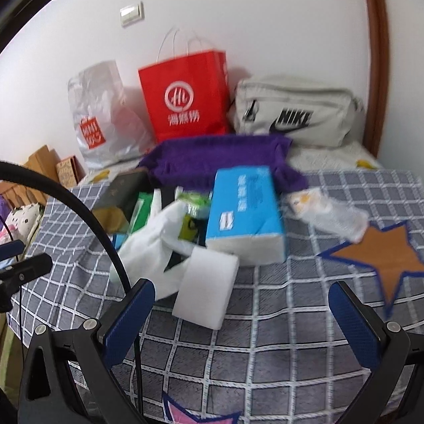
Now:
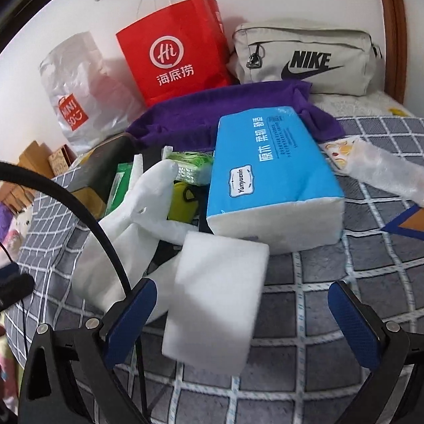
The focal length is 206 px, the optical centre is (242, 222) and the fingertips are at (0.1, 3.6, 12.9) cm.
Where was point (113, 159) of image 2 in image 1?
[136, 188]
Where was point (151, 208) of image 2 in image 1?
[171, 231]
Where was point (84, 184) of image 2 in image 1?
[114, 204]
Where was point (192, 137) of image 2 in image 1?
[195, 181]
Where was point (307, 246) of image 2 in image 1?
[265, 262]
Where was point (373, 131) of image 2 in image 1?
[333, 183]
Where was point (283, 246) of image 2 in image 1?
[250, 261]
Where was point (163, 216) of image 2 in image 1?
[176, 236]
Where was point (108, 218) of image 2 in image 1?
[139, 233]
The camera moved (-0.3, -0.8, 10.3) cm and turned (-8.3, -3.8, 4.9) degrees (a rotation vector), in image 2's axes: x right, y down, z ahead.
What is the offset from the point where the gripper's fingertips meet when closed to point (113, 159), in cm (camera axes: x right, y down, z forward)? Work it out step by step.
Same point in image 1: (136, 188)
Lens distortion: too large to triangulate
Depth ~ 22.1 cm
Right of the camera ~ -16.9 cm
Down from the camera ~ -8.2 cm
Offset = (right, down, depth) - fingertips = (-16.9, -8.2, 22.1) - (0.1, 3.6, 12.9) = (-17.0, -11.8, 9.2) cm
Between the fingers? no
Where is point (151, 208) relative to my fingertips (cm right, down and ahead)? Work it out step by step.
Same point in image 1: (171, 231)
Lens distortion: too large to triangulate
Depth ~ 14.3 cm
Right of the camera ~ -6.8 cm
Down from the camera ~ -1.0 cm
Offset = (right, down, depth) - fingertips = (-6.8, -1.0, 14.3) - (0.1, 3.6, 12.9) = (-6.9, -4.6, 1.4) cm
Between the fingers? no
